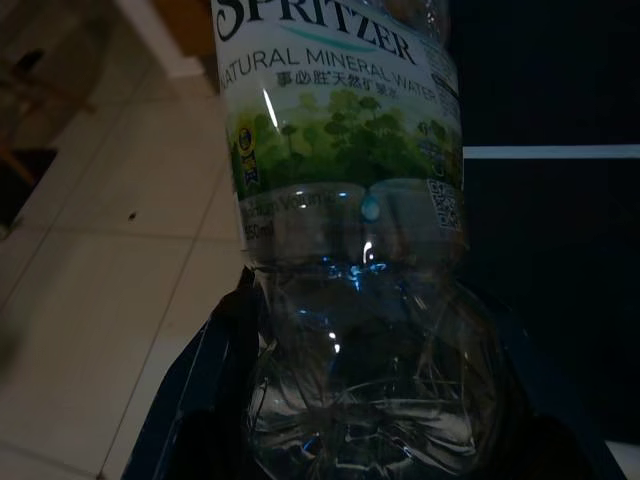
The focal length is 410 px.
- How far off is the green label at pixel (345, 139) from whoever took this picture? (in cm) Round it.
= 7
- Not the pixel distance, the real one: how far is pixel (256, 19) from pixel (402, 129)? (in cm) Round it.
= 3
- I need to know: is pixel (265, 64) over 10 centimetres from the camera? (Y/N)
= N.
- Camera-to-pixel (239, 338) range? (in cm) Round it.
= 8
